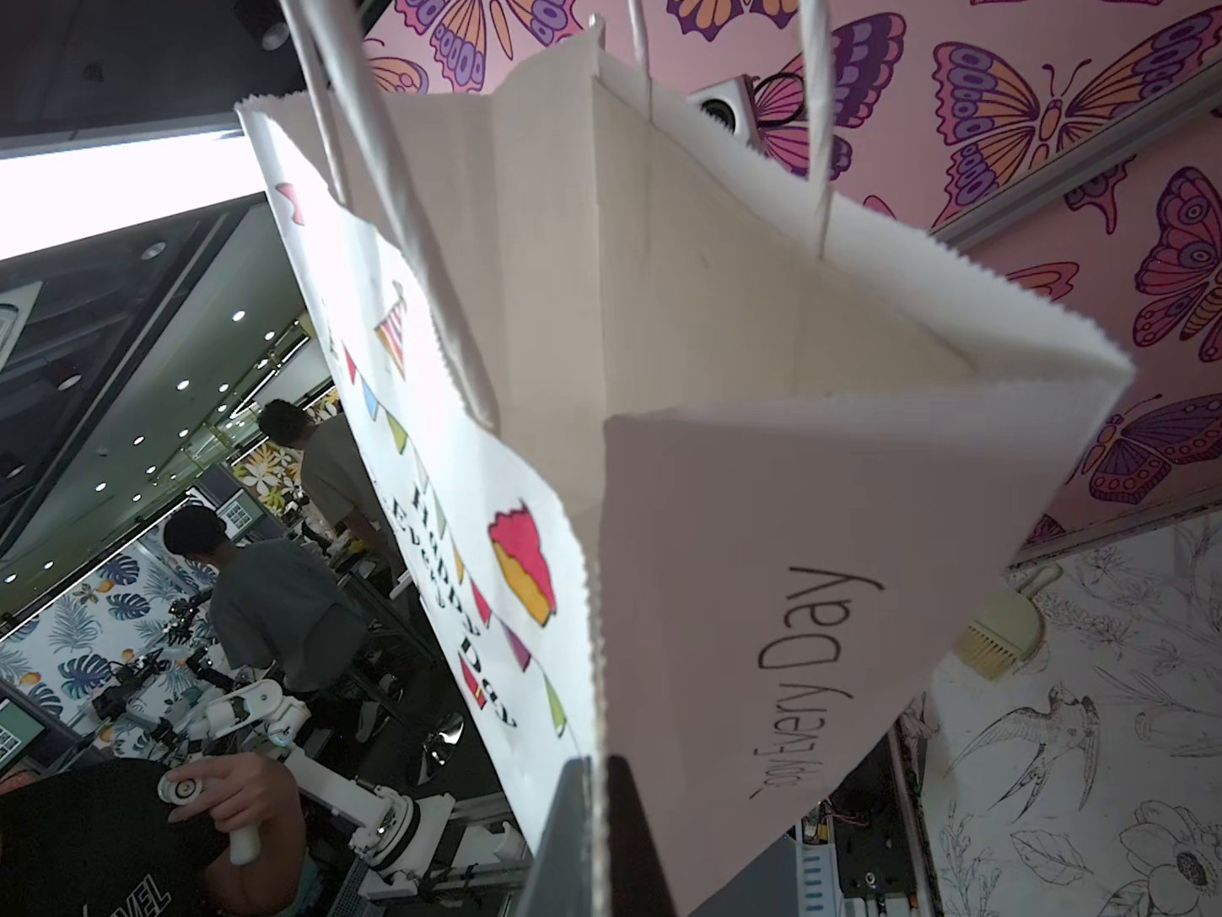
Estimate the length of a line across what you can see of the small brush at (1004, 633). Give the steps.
True span: about 16.2 cm
Opposite edges: (976, 673), (1055, 565)
Span in pixels = sqrt((1055 - 976)^2 + (673 - 565)^2) = 134 px
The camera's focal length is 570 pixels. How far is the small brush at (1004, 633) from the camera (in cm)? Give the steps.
Depth = focal length * true span / span in pixels = 570 * 16.2 / 134 = 68.9 cm
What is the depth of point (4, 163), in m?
0.406
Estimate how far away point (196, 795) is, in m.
0.788
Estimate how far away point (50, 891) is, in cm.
66.9
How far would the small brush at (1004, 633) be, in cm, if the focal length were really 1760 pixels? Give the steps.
Depth = focal length * true span / span in pixels = 1760 * 16.2 / 134 = 212.8 cm
